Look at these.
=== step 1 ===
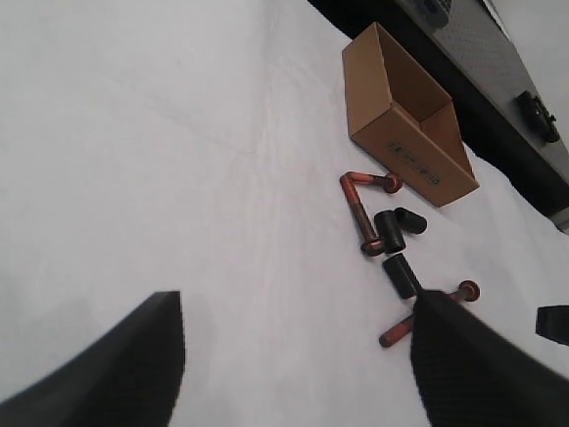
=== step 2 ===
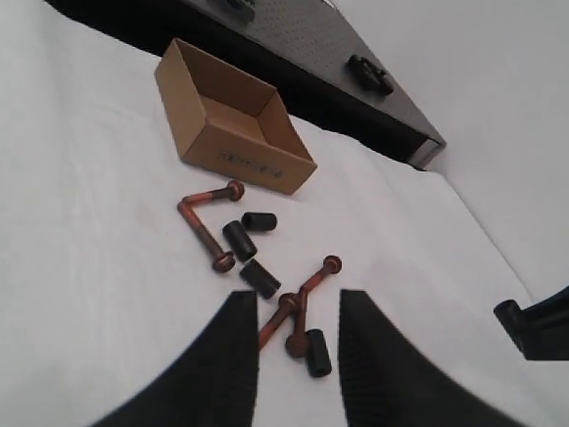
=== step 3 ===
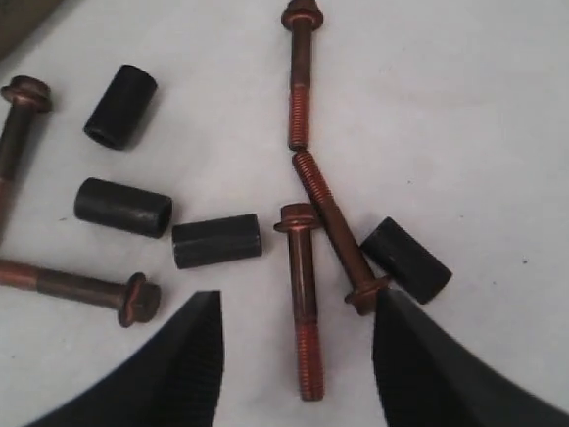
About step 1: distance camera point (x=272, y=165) about 14.1 in
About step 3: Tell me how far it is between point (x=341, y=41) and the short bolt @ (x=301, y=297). about 5.4 in
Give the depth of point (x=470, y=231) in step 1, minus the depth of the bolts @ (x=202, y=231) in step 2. 7.0 in
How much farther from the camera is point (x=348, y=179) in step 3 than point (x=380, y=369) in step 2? 5.9 in
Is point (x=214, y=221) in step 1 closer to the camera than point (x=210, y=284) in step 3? no
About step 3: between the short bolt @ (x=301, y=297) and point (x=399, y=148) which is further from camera point (x=399, y=148)
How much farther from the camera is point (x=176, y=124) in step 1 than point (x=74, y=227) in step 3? 3.4 in
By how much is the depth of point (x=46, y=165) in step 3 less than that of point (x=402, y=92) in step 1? 14.5 in
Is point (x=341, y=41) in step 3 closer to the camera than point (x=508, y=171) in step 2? yes
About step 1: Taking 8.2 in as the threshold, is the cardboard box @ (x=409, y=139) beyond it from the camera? yes
